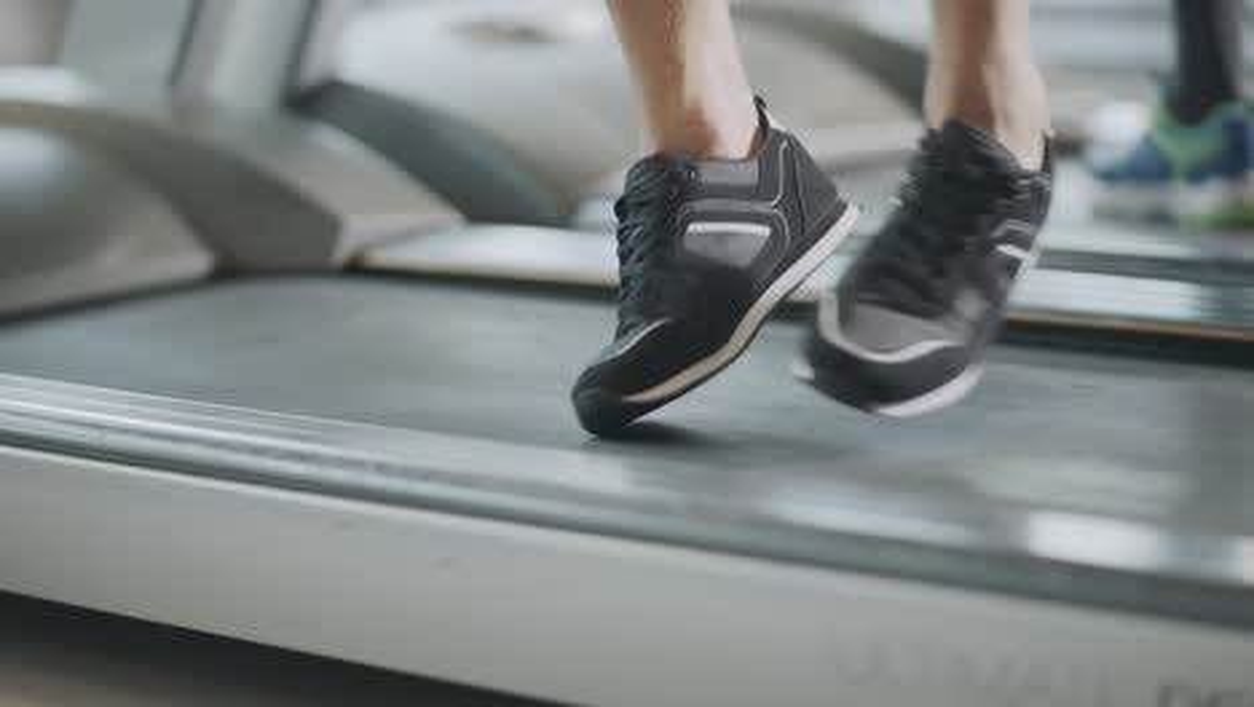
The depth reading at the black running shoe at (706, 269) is 1.71 m.
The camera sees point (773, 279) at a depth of 1.74 m.
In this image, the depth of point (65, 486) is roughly 1.81 m.
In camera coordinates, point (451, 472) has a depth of 1.68 m.
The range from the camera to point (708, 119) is 1.74 m.
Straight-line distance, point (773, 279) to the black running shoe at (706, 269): 0.06 m.
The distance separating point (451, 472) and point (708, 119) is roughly 0.30 m.
